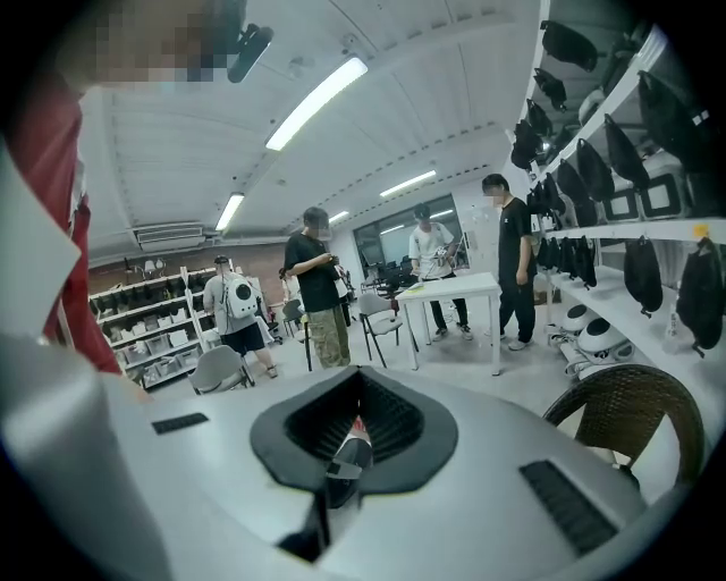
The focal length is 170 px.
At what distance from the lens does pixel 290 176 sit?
98.43 inches

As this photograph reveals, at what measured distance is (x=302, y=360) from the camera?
2360 mm

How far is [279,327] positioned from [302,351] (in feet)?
4.657

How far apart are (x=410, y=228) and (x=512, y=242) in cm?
377.9

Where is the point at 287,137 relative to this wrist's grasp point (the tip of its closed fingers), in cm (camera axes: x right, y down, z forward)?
(-72.6, -149.2, 119.5)

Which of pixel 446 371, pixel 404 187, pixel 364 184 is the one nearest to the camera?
pixel 446 371

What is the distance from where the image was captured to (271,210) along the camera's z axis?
3454 mm

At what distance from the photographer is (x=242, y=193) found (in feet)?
6.579

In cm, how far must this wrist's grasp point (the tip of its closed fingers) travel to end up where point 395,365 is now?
183.3

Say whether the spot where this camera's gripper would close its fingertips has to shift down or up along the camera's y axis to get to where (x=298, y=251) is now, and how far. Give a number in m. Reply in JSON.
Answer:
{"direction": "up", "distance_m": 0.309}

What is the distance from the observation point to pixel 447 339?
1884 millimetres

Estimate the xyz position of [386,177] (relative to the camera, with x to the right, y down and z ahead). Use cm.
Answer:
(47.6, -207.3, 301.1)

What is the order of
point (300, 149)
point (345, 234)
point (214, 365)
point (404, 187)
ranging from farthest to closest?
point (345, 234) > point (404, 187) > point (300, 149) > point (214, 365)

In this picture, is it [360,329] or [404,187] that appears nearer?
[360,329]

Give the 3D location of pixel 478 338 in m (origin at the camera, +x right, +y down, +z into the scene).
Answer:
(1.327, 0.630, 1.682)

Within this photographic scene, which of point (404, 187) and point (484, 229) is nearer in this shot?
point (484, 229)

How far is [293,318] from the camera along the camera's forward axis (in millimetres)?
3395

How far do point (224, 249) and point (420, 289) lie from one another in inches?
181.17

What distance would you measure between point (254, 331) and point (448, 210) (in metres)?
5.069

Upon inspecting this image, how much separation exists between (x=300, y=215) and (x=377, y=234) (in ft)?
7.443

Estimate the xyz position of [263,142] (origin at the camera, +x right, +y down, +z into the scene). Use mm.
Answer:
(-1207, -1740, 1570)

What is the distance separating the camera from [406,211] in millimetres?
4594

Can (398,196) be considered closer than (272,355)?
No

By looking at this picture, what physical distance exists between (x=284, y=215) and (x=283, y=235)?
39.76 inches

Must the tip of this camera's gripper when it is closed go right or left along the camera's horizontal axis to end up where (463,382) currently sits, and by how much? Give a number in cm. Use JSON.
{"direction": "right", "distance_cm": 83.0}

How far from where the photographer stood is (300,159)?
7.030ft

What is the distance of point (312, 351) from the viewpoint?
2.544 meters
